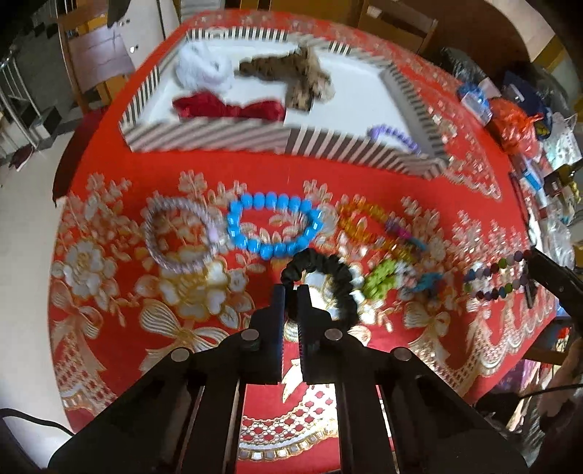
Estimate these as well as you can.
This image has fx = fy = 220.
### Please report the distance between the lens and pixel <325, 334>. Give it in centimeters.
8

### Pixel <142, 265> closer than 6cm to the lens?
no

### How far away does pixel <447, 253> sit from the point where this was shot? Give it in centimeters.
20

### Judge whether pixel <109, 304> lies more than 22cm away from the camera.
no

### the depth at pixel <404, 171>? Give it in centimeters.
21

